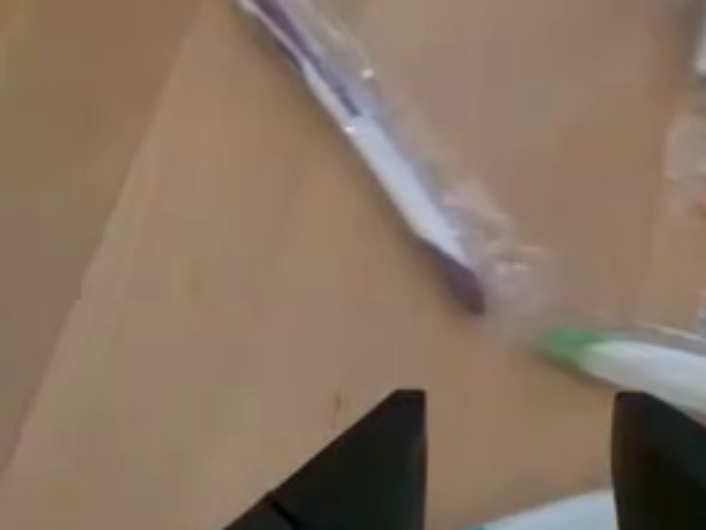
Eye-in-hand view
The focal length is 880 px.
Input: Quick one: the point at 490,25 or the point at 509,293, which is farther out from the camera?
Output: The point at 490,25 is further away.
Input: From the camera, how far is the point at 699,274? I need it in inches.
Output: About 8.4 inches from the camera.
Input: What depth would a depth sensor at the camera report for the point at 93,479? I need it in inches.
Output: I'd estimate 8.4 inches.
Input: Camera distance of the point at 472,112? I need it in inches.
Output: 9.4 inches.
Input: What's the camera's distance to the point at 444,136? I need it in inches.
Output: Approximately 9.4 inches.
Input: Could you estimate how far the point at 220,382 is from the camera? I need it in inches.
Output: About 8.6 inches from the camera.
